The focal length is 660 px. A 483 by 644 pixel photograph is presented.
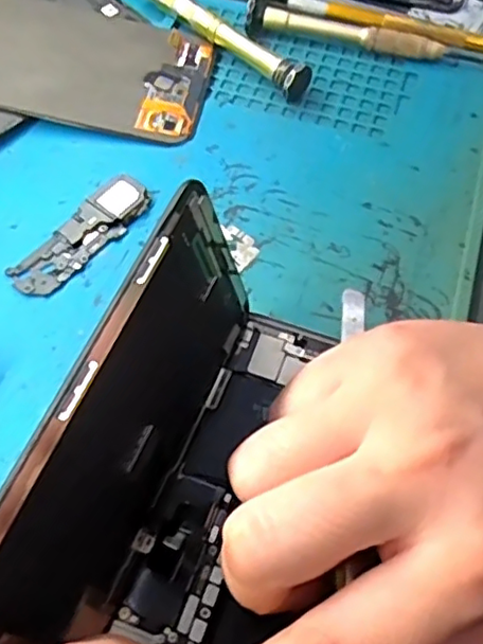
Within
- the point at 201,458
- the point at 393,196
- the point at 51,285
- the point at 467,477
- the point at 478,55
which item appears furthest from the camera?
the point at 478,55

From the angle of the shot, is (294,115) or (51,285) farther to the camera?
(294,115)

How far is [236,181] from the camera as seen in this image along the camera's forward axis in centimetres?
27.4

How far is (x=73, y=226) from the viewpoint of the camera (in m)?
0.258

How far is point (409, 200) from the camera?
269mm

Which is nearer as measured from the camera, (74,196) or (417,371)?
(417,371)

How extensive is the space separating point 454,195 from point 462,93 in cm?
6.0

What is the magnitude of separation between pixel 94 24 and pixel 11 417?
192mm

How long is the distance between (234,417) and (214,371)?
0.018 meters

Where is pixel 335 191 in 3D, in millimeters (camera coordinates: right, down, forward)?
(39, -54, 272)

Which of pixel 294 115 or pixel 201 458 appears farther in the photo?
pixel 294 115

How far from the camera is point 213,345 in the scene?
8.80 inches

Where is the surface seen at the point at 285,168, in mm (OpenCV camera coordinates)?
(18, -64, 278)

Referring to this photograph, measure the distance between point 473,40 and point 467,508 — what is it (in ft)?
0.803

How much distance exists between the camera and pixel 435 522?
152 mm

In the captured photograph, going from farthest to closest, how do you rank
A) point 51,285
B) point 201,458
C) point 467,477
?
1. point 51,285
2. point 201,458
3. point 467,477

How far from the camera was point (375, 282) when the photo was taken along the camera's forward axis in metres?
0.251

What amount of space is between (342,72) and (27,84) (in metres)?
0.143

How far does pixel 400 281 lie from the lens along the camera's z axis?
252mm

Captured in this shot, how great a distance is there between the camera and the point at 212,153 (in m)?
0.281

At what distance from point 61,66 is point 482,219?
0.192 m

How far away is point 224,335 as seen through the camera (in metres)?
0.224

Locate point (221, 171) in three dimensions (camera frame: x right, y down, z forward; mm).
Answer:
(-8, -63, 276)
